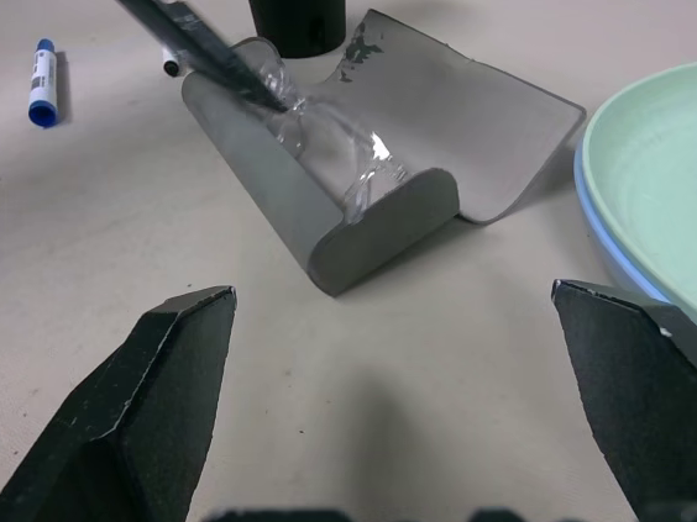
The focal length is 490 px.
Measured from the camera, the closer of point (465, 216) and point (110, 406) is point (110, 406).
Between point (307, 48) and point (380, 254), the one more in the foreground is point (380, 254).
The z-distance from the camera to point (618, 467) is eight centimetres.
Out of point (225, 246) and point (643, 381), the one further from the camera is point (225, 246).
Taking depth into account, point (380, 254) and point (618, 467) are ten centimetres apart.
